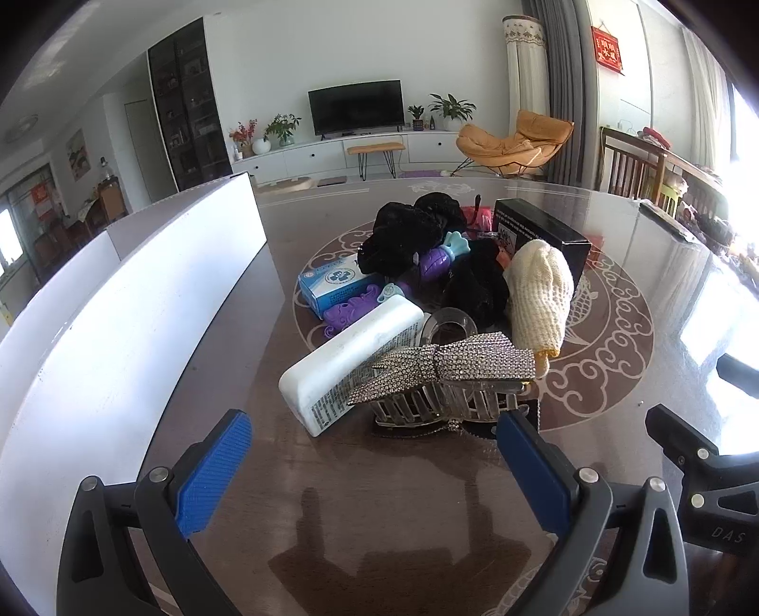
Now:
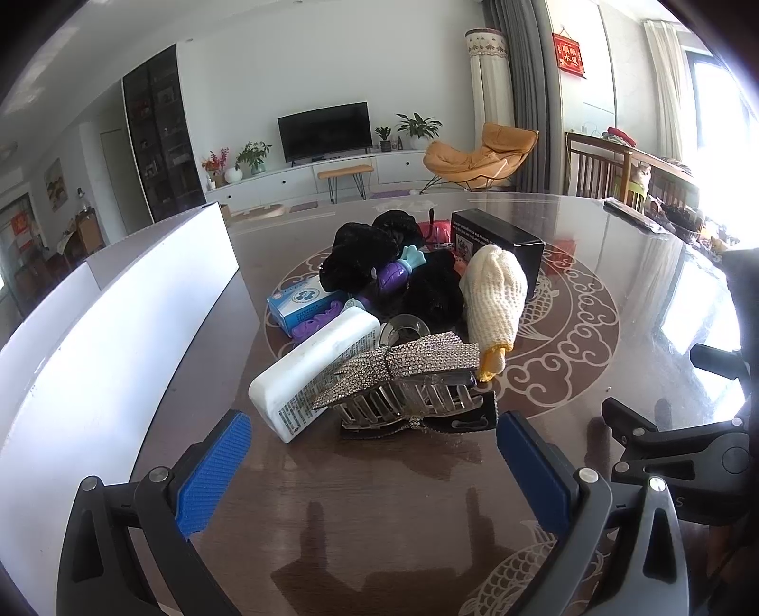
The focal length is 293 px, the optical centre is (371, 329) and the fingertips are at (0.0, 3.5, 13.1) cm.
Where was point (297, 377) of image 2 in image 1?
[334, 370]
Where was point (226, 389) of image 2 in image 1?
[247, 371]
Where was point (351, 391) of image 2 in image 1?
[393, 390]
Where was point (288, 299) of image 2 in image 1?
[321, 279]
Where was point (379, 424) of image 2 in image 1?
[416, 423]
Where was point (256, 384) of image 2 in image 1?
[289, 376]
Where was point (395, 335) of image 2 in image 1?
[438, 329]
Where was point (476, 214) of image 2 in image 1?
[520, 204]
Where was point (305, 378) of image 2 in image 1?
[343, 371]
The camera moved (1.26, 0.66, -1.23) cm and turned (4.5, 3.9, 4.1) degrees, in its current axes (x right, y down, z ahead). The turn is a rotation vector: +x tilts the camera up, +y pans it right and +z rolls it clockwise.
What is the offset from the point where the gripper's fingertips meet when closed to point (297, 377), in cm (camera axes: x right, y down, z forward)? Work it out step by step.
Same point in image 1: (334, 370)
Lens distortion: small
With the camera's turn undone = (334, 370) rotated by (-4.5, -3.9, -4.1) degrees = (317, 398)
Parallax in y = 398 - 377 = 21 px
Pixels from centre = 398 - 329 = 69 px
Depth = (focal length · move down - pixels from centre · move ahead) / parallax = (293 · 0.66 - 69 · (-1.23)) / 21 = (193.38 - (-84.87)) / 21 = 278.25 / 21 = 13.2 cm
Right of the camera = (x - centre x) · depth / focal length = (297 - 371) · 13.2 / 293 = -3.3 cm
Down from the camera = (y - centre y) · depth / focal length = (377 - 329) · 13.2 / 293 = 2.2 cm
Offset = (right, down, depth) - fingertips = (-3.3, 2.2, 13.2) - (0.0, 3.5, 13.1) = (-3.3, -1.3, 0.1) cm
If I closed now, would that point be between the fingertips? maybe
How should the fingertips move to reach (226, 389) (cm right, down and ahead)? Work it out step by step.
Same point in image 1: (247, 371)
Lens distortion: too large to triangulate
Depth by eye ≈ 19.8 cm
Right of the camera ≈ -10.9 cm
Down from the camera ≈ 4.5 cm
Offset = (right, down, depth) - fingertips = (-10.9, 4.5, 19.8) - (0.0, 3.5, 13.1) = (-10.9, 1.0, 6.7) cm
If I closed now, would that point be between the fingertips? no
